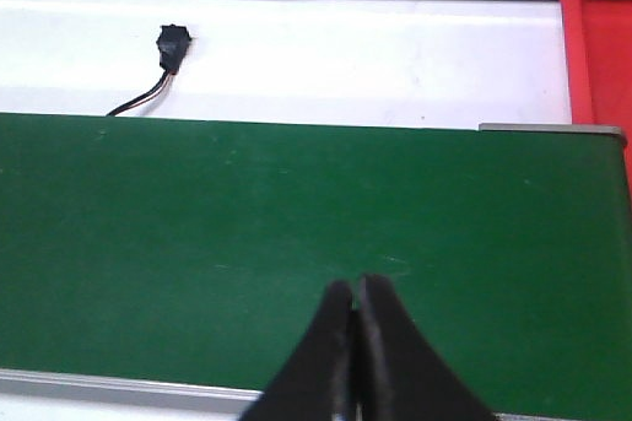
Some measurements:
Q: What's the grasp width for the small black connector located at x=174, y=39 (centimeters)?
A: 2.3 cm
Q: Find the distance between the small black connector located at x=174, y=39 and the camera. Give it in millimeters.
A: 467 mm
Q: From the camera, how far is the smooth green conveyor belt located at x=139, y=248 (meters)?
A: 0.316 m
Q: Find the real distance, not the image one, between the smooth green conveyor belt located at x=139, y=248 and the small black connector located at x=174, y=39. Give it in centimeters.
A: 20.6 cm
